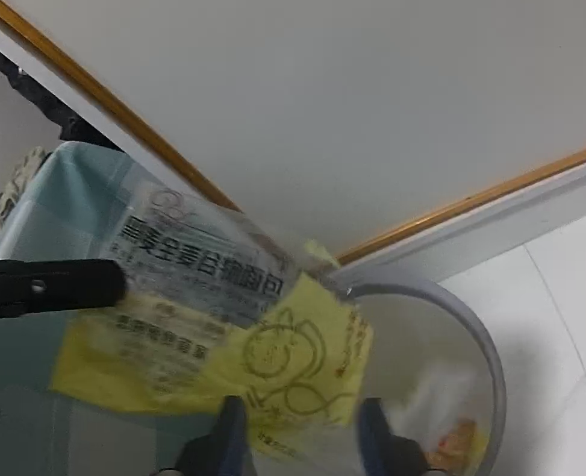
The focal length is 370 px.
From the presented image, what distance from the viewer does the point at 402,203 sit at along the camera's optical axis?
405mm

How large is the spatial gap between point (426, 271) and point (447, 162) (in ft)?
0.571

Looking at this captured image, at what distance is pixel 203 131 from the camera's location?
313 mm

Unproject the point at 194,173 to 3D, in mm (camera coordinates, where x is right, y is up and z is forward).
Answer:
(-93, 63, 344)

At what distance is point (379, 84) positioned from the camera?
29.8cm

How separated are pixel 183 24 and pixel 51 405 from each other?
0.282m

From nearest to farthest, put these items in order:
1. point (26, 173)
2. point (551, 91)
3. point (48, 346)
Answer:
point (48, 346), point (551, 91), point (26, 173)

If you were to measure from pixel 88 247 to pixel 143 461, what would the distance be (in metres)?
0.181

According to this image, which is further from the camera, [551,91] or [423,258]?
[423,258]

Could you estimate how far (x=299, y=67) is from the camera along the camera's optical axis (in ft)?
0.922

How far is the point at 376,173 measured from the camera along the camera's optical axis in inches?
14.59

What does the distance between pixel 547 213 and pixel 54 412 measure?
1.864 ft

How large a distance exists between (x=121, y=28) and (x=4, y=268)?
22.4cm

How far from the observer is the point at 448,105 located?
1.032ft

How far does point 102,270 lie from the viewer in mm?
140

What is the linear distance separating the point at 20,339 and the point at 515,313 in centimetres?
51.9

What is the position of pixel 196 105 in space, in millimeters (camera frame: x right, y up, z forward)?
(-81, 114, 293)

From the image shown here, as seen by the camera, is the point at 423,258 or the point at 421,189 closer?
the point at 421,189

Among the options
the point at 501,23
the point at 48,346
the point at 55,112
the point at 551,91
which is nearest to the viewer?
the point at 48,346

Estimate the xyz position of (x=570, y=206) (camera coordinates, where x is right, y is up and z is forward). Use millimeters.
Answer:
(375, 63, 406)

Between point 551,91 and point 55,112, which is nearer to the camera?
point 551,91

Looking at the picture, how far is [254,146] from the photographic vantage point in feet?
1.090

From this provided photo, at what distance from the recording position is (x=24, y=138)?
161.6 cm
